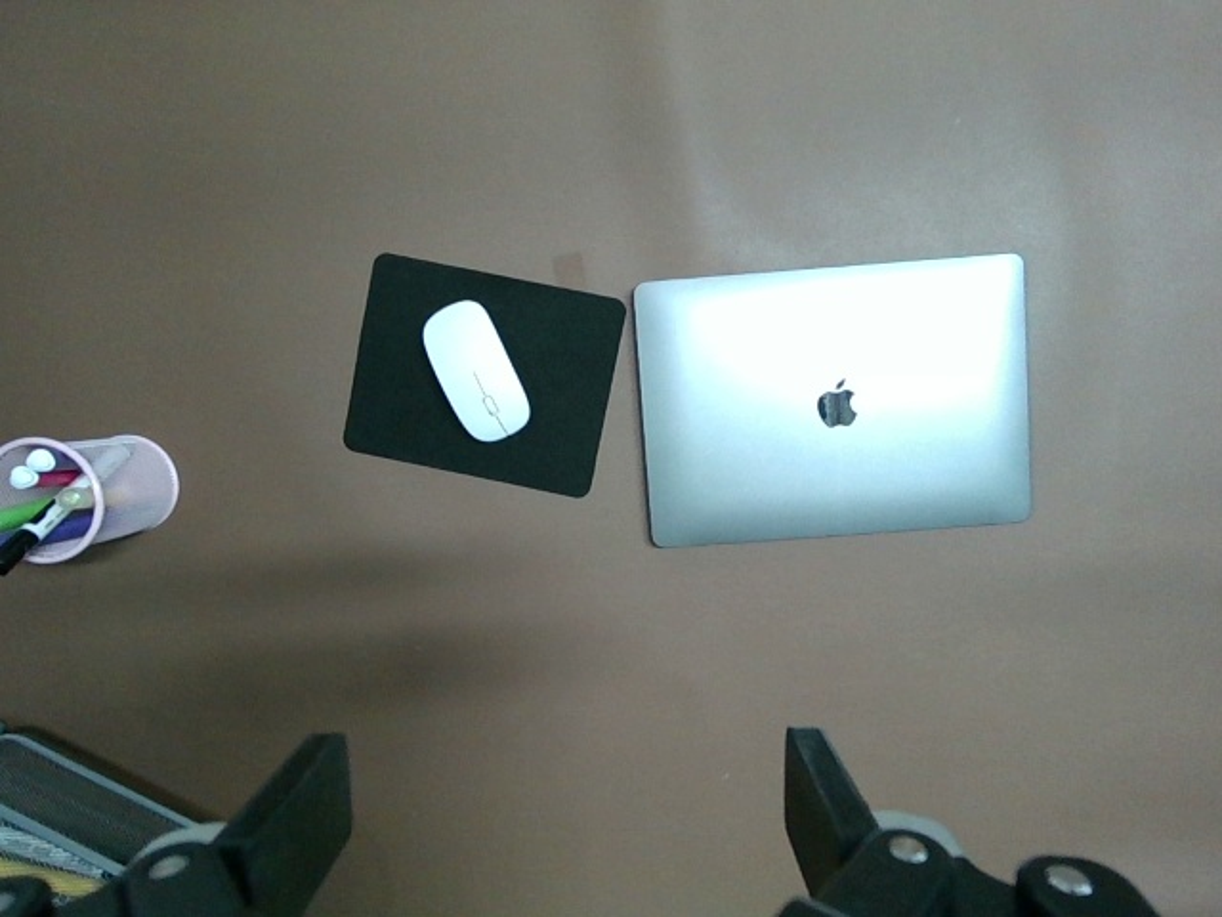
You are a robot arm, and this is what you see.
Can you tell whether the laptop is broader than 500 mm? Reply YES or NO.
NO
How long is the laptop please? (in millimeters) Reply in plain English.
Taking its longest dimension, the laptop measures about 302 mm.
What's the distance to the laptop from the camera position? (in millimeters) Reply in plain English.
Measured from the camera, the laptop is 582 mm away.
